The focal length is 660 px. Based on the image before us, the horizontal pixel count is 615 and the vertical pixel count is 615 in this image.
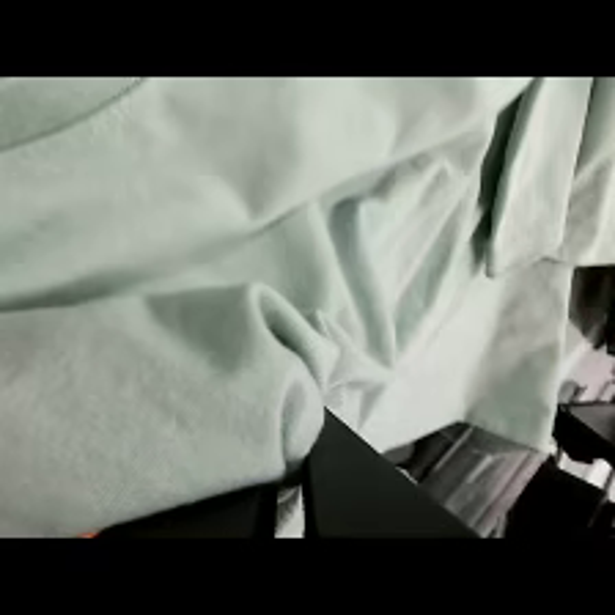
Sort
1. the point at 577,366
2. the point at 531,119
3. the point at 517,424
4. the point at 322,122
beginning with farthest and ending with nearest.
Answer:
1. the point at 577,366
2. the point at 517,424
3. the point at 531,119
4. the point at 322,122

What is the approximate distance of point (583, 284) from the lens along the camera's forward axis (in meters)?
0.678

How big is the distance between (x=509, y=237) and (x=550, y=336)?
0.396 ft

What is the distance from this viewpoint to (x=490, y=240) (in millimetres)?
356

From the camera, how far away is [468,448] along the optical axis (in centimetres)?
56.7

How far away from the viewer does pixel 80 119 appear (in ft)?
0.493

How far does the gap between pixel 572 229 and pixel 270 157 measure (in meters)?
0.294

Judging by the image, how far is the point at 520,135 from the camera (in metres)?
0.330

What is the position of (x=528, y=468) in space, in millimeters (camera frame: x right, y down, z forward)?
(255, 158, 695)

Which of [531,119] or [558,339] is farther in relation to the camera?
[558,339]

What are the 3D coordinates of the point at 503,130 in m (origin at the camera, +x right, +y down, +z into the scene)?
(0.109, -0.094, 0.330)

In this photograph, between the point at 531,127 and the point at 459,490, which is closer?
the point at 531,127

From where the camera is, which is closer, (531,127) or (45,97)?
(45,97)

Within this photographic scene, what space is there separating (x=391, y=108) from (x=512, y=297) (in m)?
0.238

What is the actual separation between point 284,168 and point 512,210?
19.3 cm

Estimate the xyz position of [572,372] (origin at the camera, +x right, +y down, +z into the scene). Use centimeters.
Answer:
(33.2, 6.3, 76.6)

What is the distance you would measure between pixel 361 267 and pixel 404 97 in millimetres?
64

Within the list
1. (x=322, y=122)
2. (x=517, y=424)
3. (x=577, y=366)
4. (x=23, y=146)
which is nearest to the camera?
(x=23, y=146)

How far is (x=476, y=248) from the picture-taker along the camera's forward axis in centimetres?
36.2

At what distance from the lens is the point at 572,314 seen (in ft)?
2.255

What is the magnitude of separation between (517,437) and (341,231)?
0.874 ft

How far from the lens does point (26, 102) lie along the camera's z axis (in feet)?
0.459

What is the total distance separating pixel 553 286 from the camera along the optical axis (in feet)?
1.446
